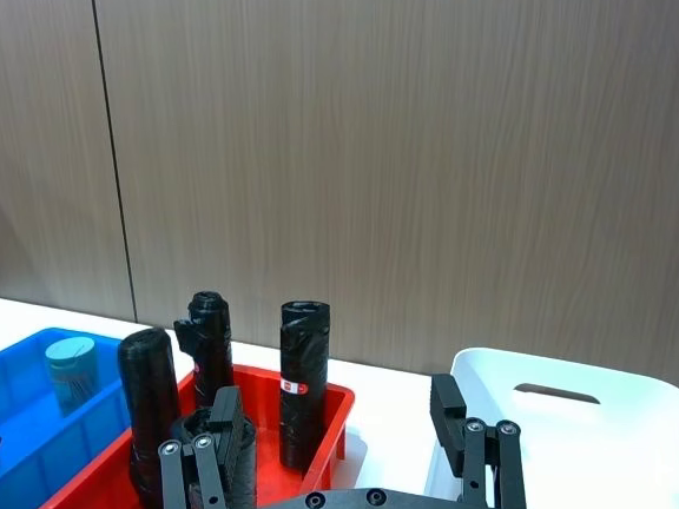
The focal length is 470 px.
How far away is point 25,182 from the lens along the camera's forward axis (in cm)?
71.3

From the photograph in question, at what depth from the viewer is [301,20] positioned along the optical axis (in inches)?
20.84

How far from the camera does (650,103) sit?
0.461 metres

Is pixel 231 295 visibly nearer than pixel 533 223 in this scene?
No

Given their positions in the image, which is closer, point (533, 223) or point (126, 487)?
point (126, 487)

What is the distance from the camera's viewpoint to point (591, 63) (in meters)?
0.464

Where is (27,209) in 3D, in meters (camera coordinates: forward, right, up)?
(0.729, -0.505, 0.074)

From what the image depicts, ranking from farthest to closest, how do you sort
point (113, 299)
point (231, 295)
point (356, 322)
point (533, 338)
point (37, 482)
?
point (113, 299) → point (231, 295) → point (356, 322) → point (533, 338) → point (37, 482)

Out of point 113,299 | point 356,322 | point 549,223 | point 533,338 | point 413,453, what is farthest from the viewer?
point 113,299

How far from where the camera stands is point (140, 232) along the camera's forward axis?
26.97 inches

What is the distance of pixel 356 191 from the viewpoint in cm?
57.5

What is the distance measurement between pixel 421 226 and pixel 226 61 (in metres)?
0.316

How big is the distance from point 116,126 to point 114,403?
1.271 ft

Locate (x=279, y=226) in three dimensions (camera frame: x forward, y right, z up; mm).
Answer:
(619, -80, 37)

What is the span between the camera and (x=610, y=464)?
441 mm

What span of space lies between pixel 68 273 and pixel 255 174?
0.391 meters

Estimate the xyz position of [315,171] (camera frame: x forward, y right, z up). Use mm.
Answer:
(582, -31, 104)

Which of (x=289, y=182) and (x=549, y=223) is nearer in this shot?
(x=549, y=223)

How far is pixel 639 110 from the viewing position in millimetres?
466

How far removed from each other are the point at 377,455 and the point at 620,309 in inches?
12.50

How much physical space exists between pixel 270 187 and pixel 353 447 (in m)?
0.330

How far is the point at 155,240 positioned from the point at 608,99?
1.973ft

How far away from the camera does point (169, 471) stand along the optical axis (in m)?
0.127
